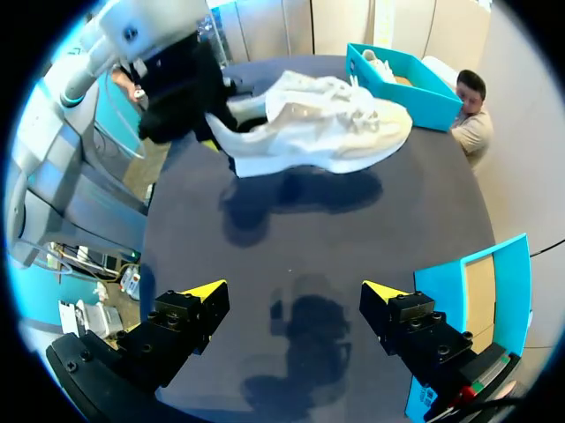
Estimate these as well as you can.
### i need the depth for the white shoe at [327, 123]
20.4 cm

### what is distance of point [412, 115] to the camera
39.9 cm

### Range to point [217, 344]?
28.3 cm

### What's the camera's distance to point [182, 155]?
46.7 cm

### Need depth of point [290, 248] from the camera.
34.4 cm

### How far is point [344, 98] from me, looking through this camera?
20.2 cm

### depth from camera for point [156, 260]
35.5 cm

